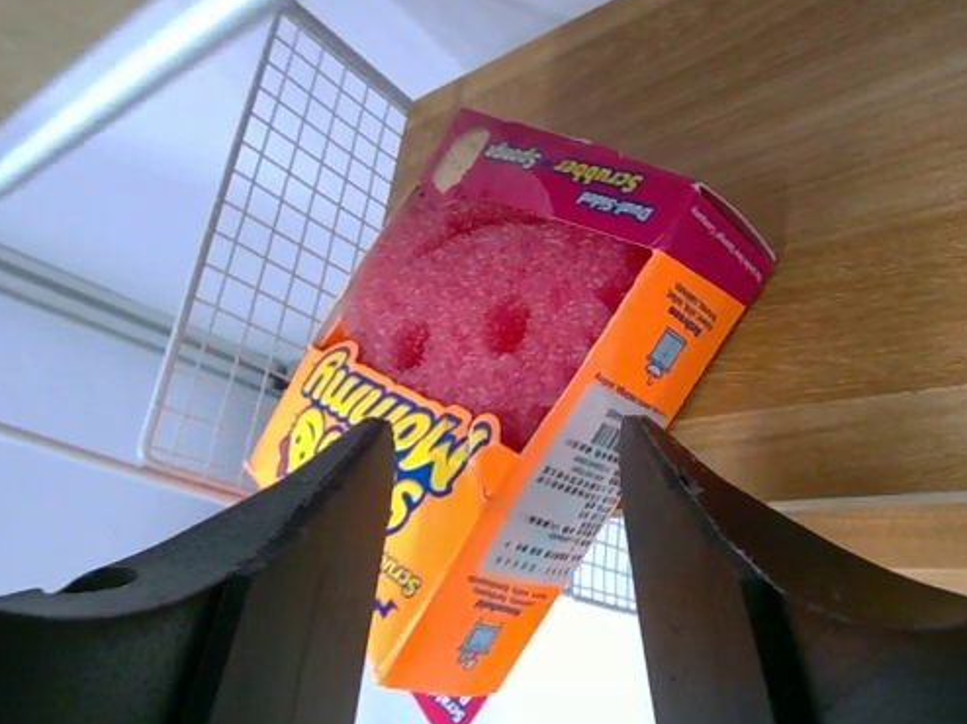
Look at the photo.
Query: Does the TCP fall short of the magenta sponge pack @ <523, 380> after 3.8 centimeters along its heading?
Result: nope
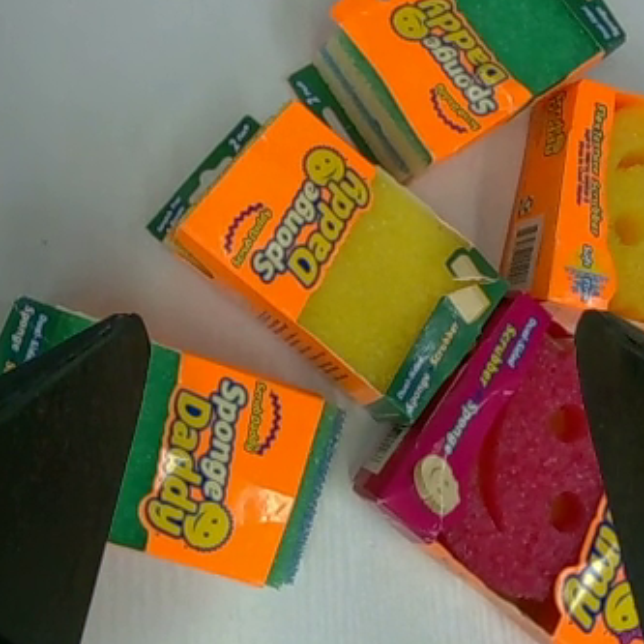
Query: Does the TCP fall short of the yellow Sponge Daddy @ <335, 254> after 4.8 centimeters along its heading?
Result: yep
